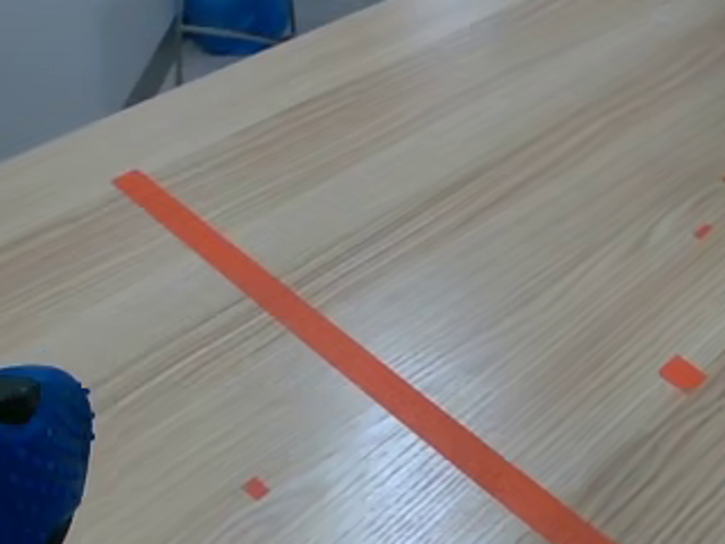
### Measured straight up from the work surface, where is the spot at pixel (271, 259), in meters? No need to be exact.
Its height is 0.00 m.

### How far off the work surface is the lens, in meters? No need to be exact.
It's 0.33 m up.

